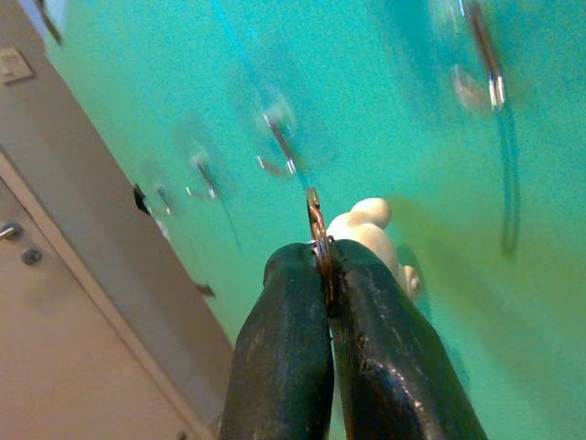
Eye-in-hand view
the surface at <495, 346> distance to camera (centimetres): 17.8
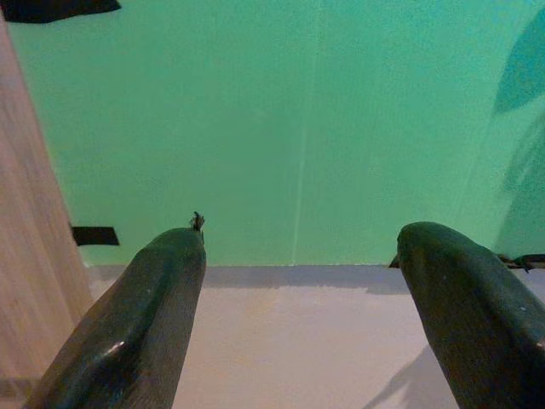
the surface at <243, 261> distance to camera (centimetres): 26.1
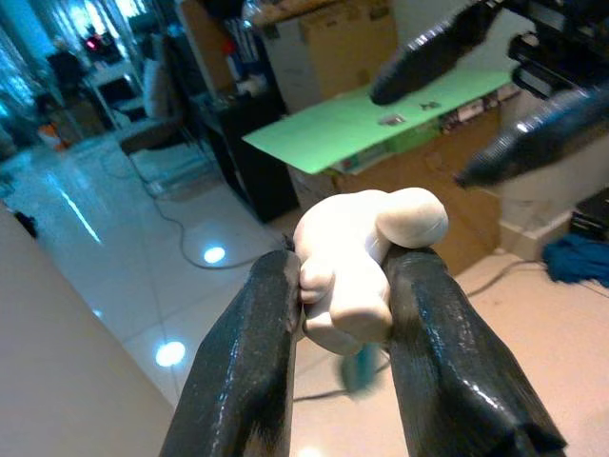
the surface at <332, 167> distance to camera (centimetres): 75.9
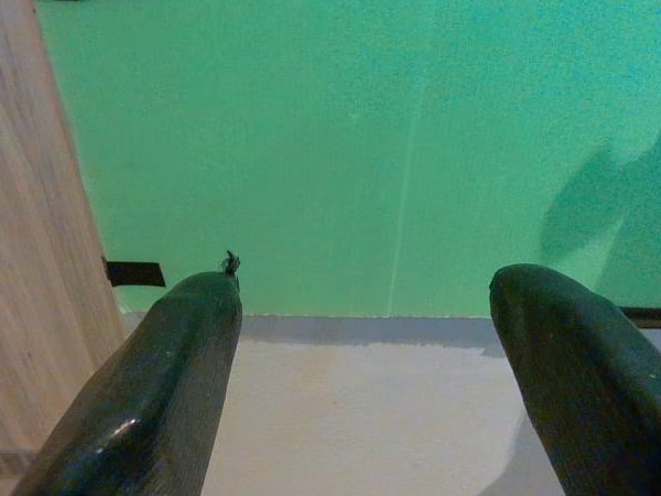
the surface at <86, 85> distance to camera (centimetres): 19.3
